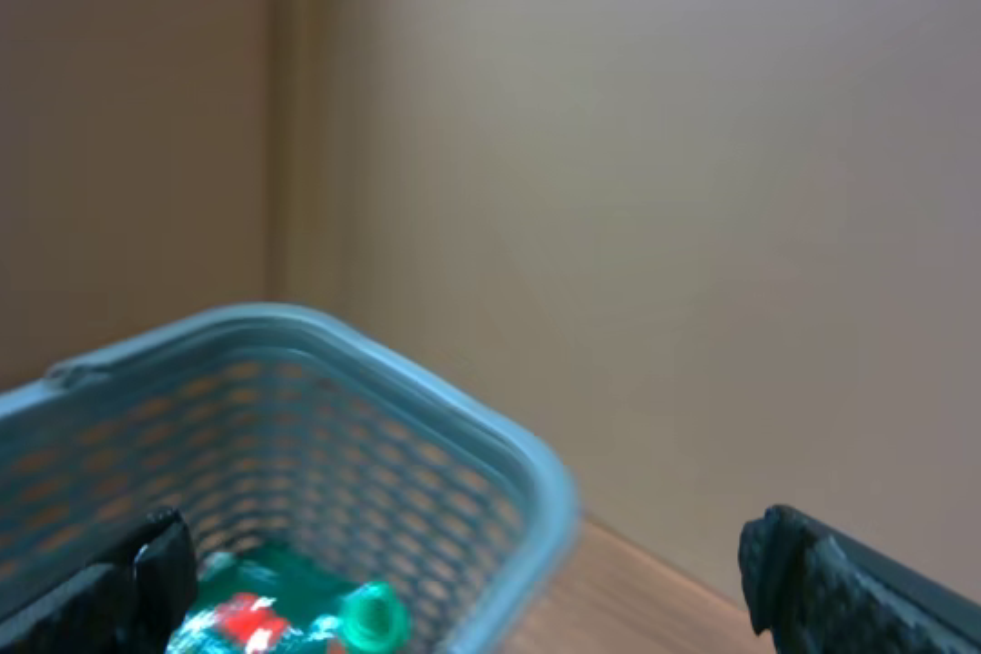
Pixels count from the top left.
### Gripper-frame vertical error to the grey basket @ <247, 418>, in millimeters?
Shift 194mm down.

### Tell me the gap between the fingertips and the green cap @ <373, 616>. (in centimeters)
Estimated at 40.8cm.

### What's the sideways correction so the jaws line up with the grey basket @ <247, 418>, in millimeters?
Approximately 180mm to the left.

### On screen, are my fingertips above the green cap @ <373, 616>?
Yes.

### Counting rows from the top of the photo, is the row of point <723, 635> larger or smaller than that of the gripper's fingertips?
The row number is larger for point <723, 635>.

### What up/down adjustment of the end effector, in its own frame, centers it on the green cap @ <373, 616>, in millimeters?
It's 324mm down.

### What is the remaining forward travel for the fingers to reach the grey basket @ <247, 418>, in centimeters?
The grey basket @ <247, 418> is 31.1cm ahead.

